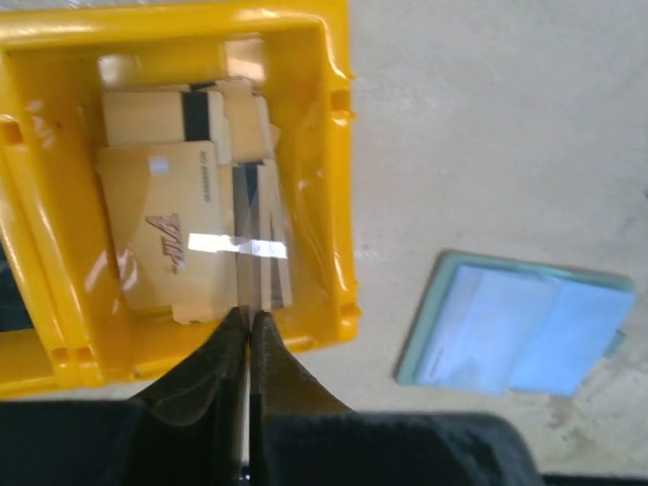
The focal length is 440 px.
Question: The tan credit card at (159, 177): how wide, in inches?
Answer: about 2.2in

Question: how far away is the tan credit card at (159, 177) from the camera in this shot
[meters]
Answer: about 0.206m

